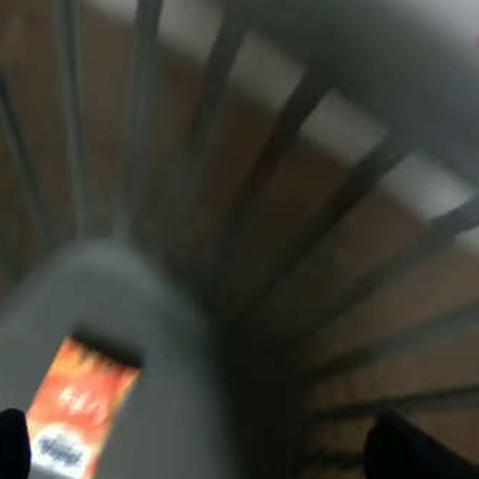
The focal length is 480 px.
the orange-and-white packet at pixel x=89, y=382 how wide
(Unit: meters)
Close to 0.057 m.
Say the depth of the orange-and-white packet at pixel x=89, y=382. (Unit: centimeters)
Its depth is about 34.0 cm.
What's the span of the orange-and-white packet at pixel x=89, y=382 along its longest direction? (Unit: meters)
Maybe 0.085 m.
